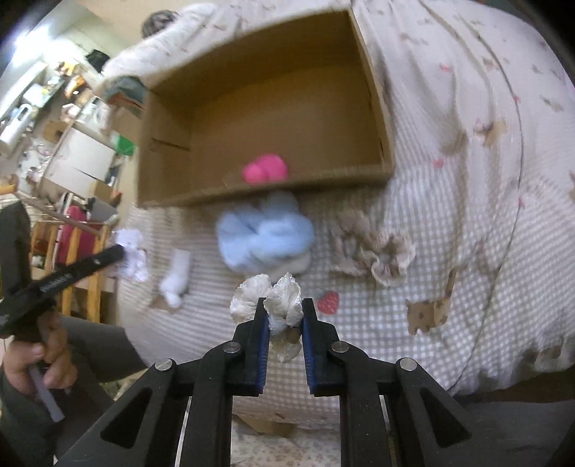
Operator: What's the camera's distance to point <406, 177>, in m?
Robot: Approximately 0.195 metres.
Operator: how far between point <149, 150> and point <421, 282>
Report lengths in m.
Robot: Close to 0.362 metres.
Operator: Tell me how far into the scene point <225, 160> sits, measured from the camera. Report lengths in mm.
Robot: Depth: 303 millimetres.
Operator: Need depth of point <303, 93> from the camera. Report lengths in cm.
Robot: It's about 25.9 centimetres away.
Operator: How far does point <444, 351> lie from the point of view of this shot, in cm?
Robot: It's roughly 13.6 centimetres from the lens.
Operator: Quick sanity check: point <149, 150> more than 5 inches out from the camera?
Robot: yes
